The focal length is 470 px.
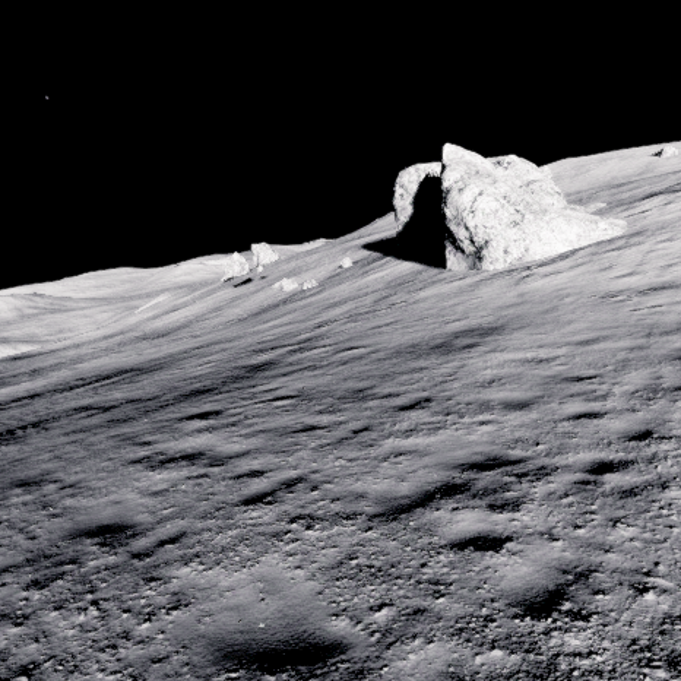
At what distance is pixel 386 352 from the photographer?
15147 mm

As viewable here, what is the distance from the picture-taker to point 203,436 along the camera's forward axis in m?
10.6

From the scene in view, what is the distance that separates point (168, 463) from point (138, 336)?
51.0 metres

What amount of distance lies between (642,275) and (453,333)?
776 cm

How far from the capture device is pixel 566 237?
24.6 metres

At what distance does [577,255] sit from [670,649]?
73.9 ft

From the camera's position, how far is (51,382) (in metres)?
35.1

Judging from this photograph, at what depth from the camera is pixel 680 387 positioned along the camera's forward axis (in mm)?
8696

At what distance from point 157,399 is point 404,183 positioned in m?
29.4

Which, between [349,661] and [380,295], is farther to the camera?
[380,295]

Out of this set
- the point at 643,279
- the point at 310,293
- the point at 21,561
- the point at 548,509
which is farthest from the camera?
the point at 310,293

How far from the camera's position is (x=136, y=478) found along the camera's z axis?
341 inches

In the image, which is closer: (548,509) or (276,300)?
(548,509)

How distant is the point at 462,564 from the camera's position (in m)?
4.85

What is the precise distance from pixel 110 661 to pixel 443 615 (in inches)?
121

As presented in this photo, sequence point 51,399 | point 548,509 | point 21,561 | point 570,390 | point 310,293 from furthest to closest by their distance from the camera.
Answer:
point 310,293, point 51,399, point 570,390, point 21,561, point 548,509

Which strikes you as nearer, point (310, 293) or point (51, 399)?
point (51, 399)

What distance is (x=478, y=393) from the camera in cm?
1004

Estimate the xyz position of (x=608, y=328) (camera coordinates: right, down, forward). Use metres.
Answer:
(7.24, -0.32, 13.00)

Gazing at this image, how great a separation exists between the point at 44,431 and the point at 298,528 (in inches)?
501

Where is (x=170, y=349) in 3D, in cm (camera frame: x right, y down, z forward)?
(-1312, 76, 3541)

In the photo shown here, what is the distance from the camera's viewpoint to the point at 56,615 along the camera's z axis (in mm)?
4871

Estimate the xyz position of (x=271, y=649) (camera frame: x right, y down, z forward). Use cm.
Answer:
(-62, 274, 404)
